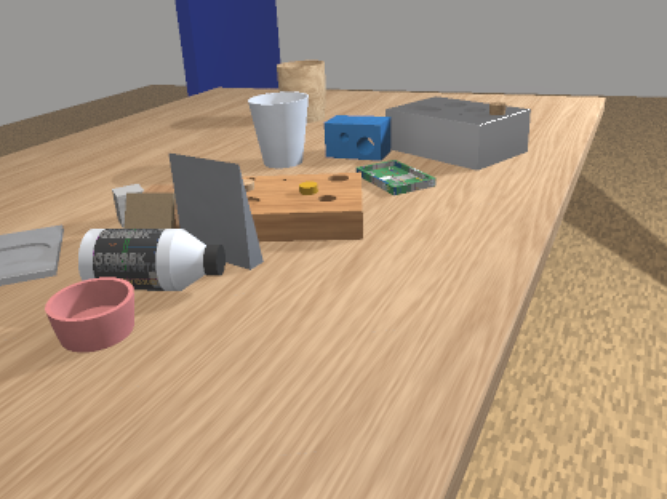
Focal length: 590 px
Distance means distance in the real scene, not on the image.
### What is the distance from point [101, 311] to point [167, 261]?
3 inches

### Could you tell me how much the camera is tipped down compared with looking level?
26°

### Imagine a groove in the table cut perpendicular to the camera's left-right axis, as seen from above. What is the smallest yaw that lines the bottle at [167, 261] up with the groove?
83°

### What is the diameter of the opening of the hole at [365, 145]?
1 inch

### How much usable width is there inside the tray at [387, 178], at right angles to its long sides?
2 inches

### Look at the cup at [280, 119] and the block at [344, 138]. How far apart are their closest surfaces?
1 inch

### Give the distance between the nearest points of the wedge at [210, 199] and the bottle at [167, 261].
1 inch

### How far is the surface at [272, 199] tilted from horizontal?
0°

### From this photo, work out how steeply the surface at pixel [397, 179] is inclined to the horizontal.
4°

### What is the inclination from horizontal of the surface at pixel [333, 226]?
90°

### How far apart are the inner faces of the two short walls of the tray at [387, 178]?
4 inches

